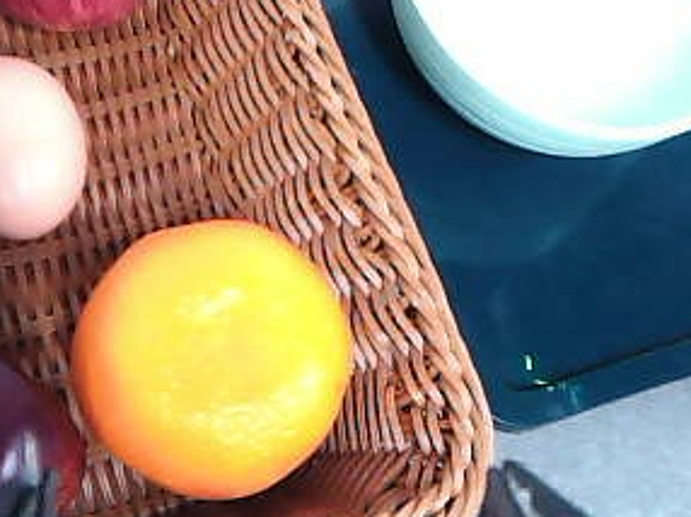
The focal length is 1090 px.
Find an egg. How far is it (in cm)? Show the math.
Position in the image: (10, 141)
Endpoints: (10, 56), (10, 237)
Size in the image = 237 − 56 = 181 px
Real size ≈ 5.6 cm
Distance from the camera = focal length × real size ÷ size in the image = 1090 × 5.6 ÷ 181 = 33.7 cm
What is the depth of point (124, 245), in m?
0.357
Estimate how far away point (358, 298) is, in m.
0.325
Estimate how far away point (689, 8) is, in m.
0.414
